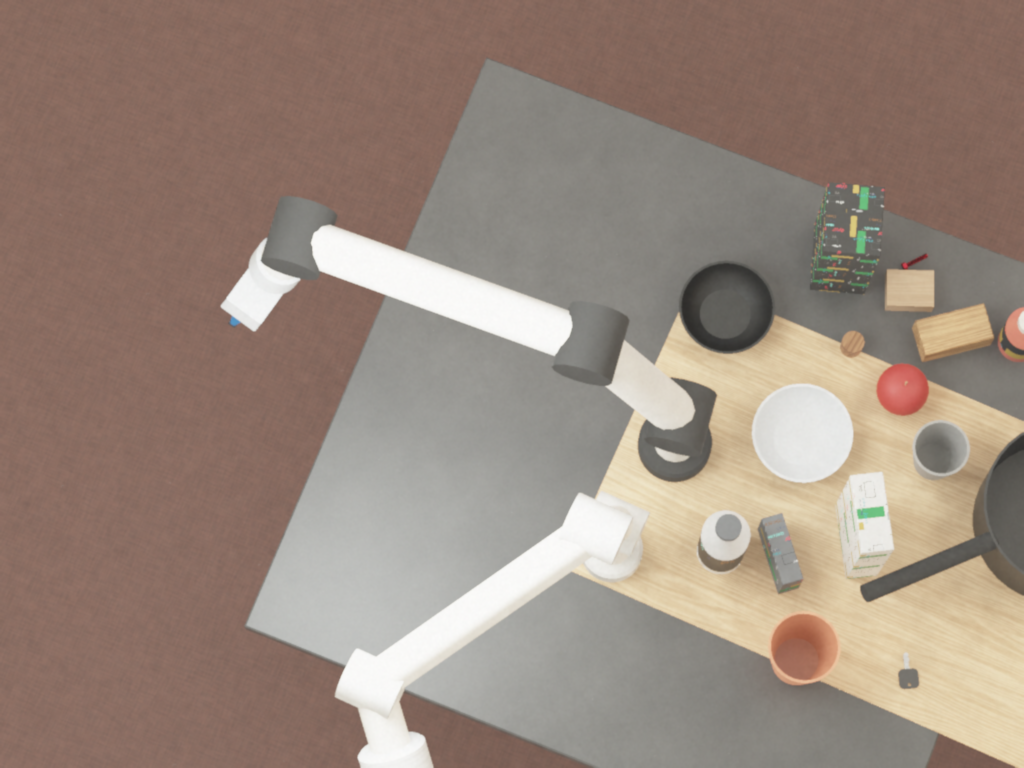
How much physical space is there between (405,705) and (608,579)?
2.769ft

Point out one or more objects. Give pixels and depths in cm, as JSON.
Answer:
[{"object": "block", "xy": [909, 290], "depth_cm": 378.6}, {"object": "box", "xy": [780, 553], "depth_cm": 366.7}]

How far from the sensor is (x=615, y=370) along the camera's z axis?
338.3 cm

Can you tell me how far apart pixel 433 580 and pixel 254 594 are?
830 mm

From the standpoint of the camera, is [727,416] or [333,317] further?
[333,317]

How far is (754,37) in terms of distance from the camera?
470.0cm

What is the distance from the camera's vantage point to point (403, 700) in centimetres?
447.8

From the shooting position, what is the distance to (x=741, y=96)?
468.0 cm

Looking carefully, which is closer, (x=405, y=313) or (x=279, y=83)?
(x=405, y=313)

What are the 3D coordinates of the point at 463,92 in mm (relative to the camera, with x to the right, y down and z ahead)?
(-72, -433, 4682)

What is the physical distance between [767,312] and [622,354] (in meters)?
0.425

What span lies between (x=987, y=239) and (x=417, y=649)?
5.477 feet

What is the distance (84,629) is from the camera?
4502 mm

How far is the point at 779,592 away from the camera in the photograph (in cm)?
371.2

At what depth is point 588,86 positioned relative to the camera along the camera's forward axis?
4.684m

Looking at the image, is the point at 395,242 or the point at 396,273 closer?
the point at 396,273

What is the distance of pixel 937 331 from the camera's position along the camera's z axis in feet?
12.337

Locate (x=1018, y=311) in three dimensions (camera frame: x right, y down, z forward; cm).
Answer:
(59.9, -8.6, 372.4)
